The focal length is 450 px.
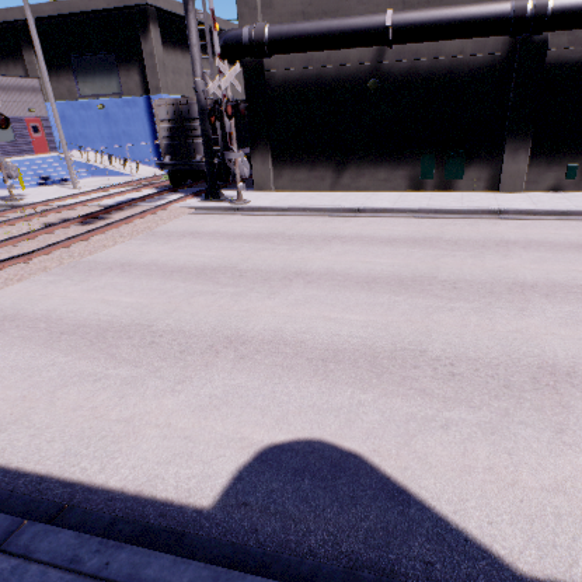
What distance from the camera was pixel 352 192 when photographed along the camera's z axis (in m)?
21.0

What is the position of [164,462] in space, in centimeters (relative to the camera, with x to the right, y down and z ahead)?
(-141, 194, 489)

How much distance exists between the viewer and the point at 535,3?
1596 centimetres

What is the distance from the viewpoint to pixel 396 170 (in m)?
20.4

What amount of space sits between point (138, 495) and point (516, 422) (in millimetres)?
4377

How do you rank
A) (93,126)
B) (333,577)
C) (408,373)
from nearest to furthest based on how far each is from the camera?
(333,577) < (408,373) < (93,126)

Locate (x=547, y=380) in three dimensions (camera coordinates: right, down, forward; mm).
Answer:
(3566, 1265, 5941)

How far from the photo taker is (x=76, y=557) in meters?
3.44

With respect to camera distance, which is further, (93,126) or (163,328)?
(93,126)

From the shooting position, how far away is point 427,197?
19.0 meters

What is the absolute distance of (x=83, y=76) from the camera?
3612 centimetres

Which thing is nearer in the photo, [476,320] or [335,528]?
[335,528]

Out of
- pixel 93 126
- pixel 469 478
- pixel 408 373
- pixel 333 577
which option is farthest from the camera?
pixel 93 126

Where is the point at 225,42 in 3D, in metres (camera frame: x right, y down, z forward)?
(-2.58, -9.77, 19.84)

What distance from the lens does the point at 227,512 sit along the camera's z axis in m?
4.12

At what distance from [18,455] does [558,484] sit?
5.95 meters

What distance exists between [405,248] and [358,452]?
8771 millimetres

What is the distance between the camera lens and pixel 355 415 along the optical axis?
18.0 ft

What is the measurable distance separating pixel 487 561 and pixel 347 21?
18.9 metres

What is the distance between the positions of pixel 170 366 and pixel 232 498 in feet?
10.3

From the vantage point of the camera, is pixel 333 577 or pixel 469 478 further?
pixel 469 478

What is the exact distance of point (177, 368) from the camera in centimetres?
695

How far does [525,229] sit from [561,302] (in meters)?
6.35
